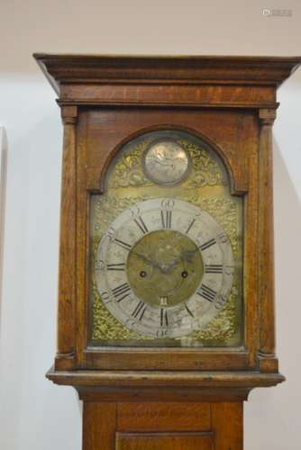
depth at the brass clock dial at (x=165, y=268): 1.26 m.
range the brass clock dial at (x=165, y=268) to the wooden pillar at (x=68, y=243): 0.20 m.
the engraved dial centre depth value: 1.26 m.
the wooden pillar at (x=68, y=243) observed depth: 1.24 m.
